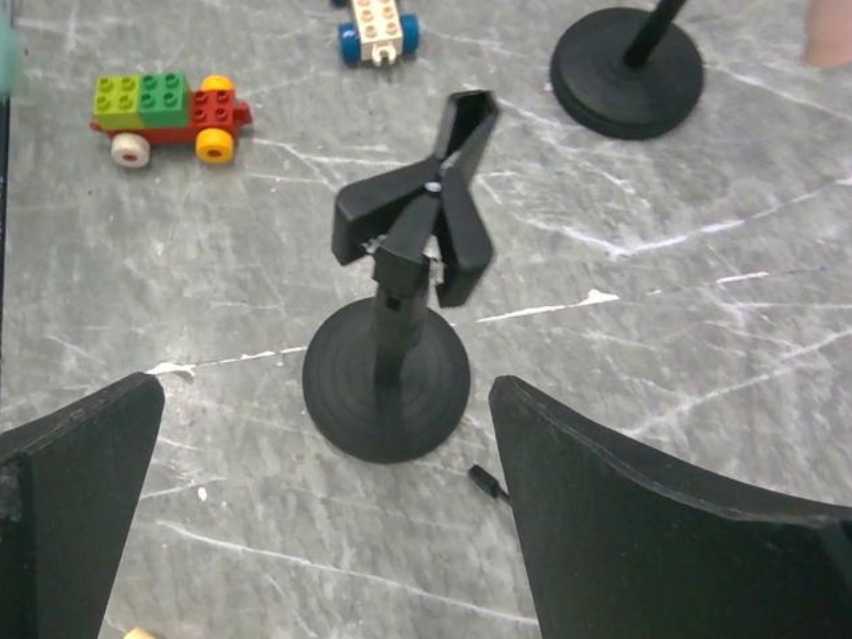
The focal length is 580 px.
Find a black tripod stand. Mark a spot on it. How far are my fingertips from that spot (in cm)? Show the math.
Where the fingertips would meet: pixel (320, 389), depth: about 14.9 cm
Black tripod stand: pixel (629, 69), depth: about 43.4 cm
Ahead = object depth - fingertip depth = 43.4 - 14.9 = 28.5 cm
Right of the fingertips: about 22.2 cm
Down from the fingertips: about -20.6 cm
Distance = sqrt(ahead^2 + right^2 + down^2) = sqrt(28.5^2 + 22.2^2 + (-20.6)^2) = 41.6 cm
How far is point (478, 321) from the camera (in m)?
0.396
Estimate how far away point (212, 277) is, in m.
0.413
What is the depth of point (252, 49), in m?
0.475
